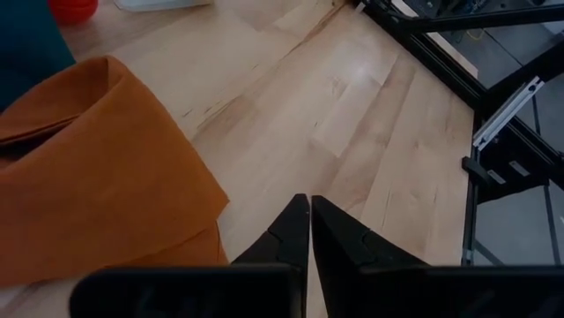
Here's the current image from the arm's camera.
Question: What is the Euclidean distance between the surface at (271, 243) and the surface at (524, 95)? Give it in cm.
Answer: 61.4

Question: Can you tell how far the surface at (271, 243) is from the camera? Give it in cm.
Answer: 6.8

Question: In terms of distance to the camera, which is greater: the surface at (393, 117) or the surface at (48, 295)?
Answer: surface at (393, 117)

